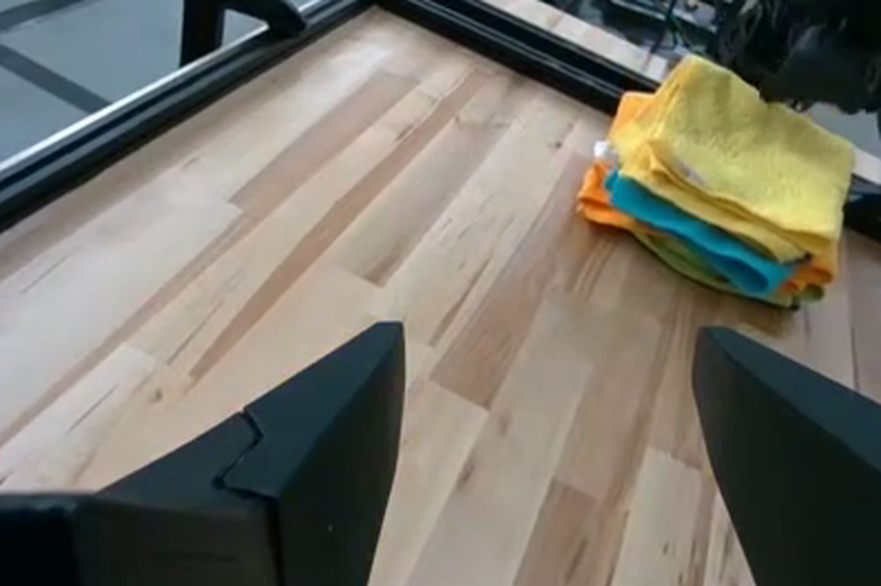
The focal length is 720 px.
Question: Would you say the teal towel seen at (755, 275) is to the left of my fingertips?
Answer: Nope

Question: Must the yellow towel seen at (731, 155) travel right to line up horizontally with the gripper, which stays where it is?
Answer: Nope

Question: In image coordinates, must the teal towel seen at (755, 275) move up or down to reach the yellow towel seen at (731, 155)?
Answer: up

